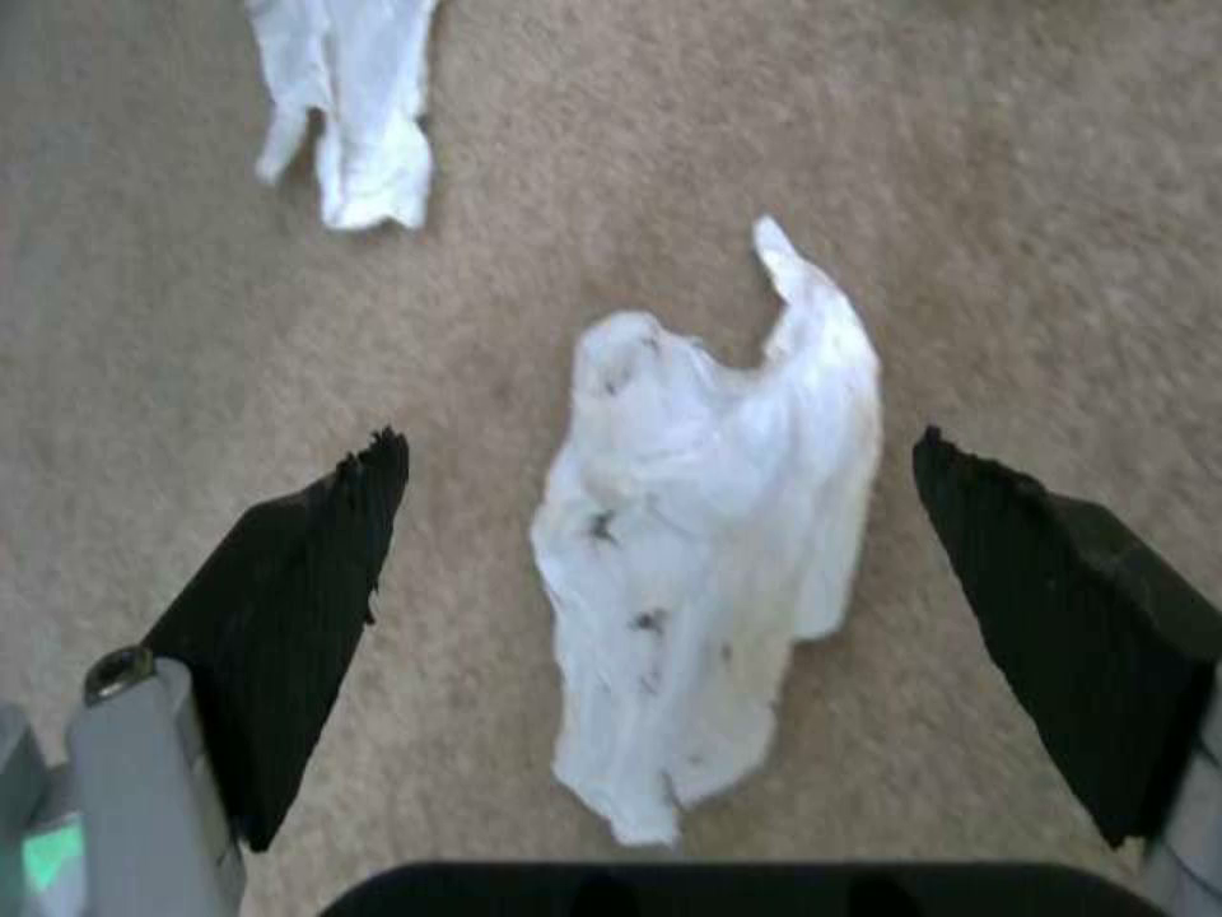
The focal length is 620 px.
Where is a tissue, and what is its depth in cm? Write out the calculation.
Position in the image: (698, 526)
Opposite edges: (545, 493), (853, 569)
Size in the image = √((853 − 545)² + (569 − 493)²) = 317 px
True size ≈ 8.8 cm
Distance from the camera = focal length × true size ÷ size in the image = 620 × 8.8 ÷ 317 = 17.2 cm
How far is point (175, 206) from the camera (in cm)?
25.7
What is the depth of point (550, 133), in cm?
21.1
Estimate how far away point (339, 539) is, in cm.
9.5
